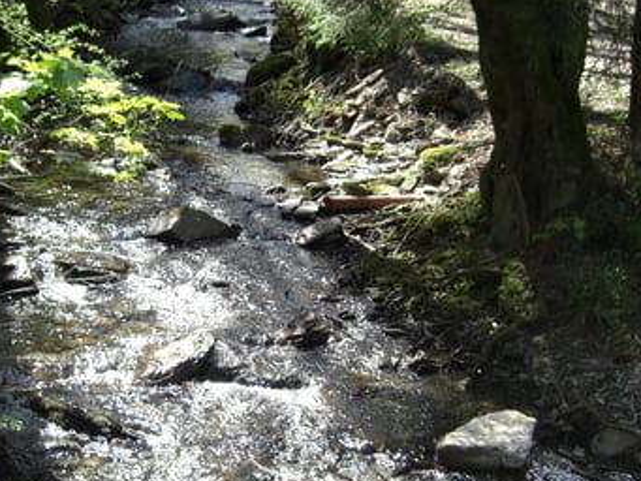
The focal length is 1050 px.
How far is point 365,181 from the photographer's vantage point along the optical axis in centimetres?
1206

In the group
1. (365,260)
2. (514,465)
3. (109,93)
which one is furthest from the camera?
(365,260)

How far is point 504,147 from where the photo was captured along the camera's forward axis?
31.9ft

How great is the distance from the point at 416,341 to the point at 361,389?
1041mm

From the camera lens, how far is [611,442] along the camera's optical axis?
25.1 ft

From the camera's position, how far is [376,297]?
986 cm

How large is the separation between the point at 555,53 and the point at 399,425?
12.4 ft

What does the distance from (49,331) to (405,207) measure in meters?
4.14

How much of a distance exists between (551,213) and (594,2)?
183 cm

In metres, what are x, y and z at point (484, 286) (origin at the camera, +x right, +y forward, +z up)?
(1.45, 9.52, -0.42)

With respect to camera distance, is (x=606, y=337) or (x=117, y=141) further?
(x=606, y=337)

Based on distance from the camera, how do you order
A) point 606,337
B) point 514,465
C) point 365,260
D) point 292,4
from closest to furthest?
point 514,465 → point 606,337 → point 365,260 → point 292,4

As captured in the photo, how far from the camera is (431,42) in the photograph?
46.0ft

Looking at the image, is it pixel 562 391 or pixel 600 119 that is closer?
pixel 562 391

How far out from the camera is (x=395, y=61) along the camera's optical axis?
568 inches

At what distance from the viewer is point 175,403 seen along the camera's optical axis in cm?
770

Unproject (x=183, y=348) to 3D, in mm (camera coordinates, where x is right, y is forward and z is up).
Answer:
(-1100, 8304, -867)

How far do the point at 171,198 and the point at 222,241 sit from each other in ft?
4.43

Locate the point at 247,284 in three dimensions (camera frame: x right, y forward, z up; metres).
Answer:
(-0.70, 9.94, -0.42)

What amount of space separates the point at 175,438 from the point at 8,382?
1422mm

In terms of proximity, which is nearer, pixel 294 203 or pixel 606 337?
pixel 606 337

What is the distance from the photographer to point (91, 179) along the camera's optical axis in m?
12.3

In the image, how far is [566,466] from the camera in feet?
24.5
